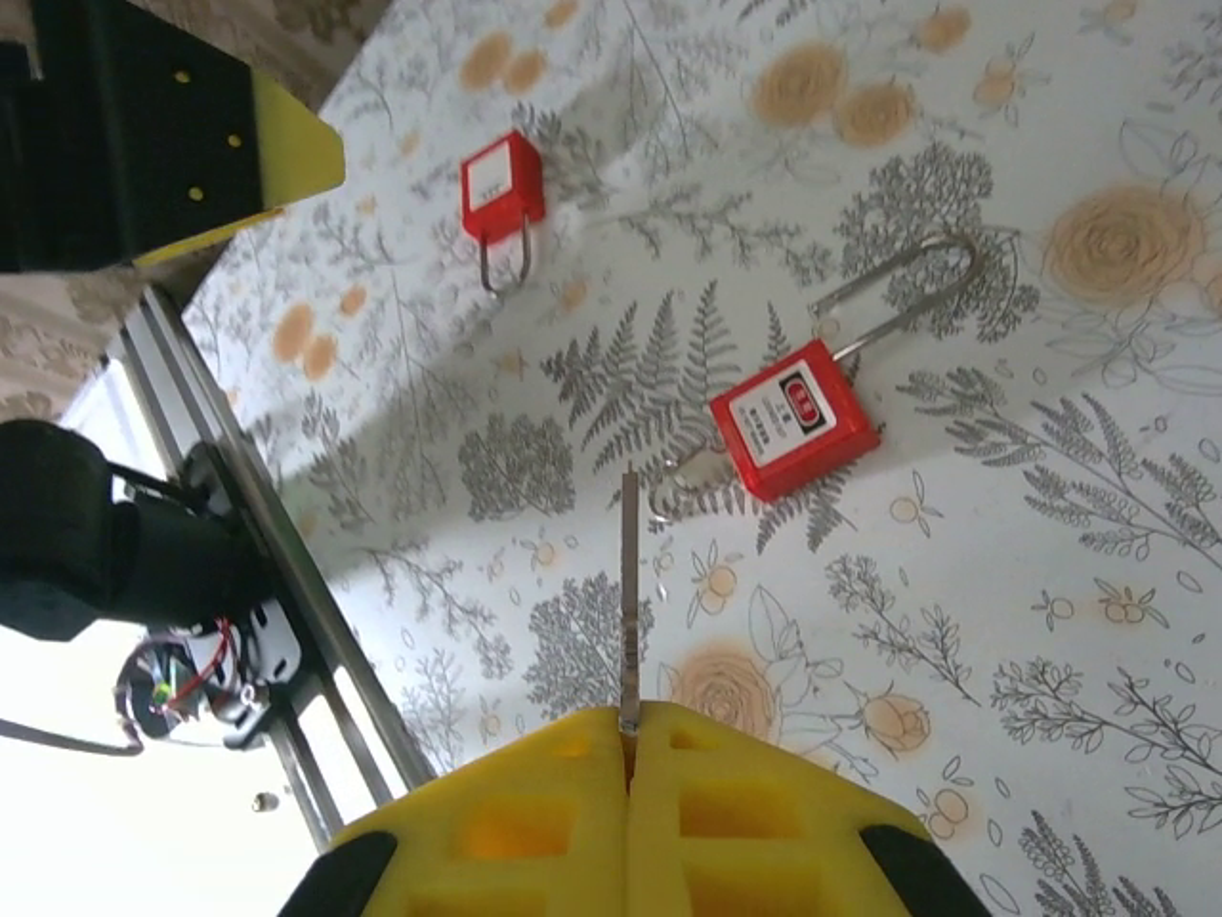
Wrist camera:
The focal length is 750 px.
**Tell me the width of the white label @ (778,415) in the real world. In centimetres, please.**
Side to side, the width of the white label @ (778,415) is about 3 cm.

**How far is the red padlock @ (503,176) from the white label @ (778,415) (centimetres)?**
The actual distance between the red padlock @ (503,176) and the white label @ (778,415) is close to 20 cm.

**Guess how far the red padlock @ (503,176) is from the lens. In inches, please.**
In this image, the depth of the red padlock @ (503,176) is roughly 14 in.

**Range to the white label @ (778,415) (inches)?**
The white label @ (778,415) has a depth from the camera of 10 in.

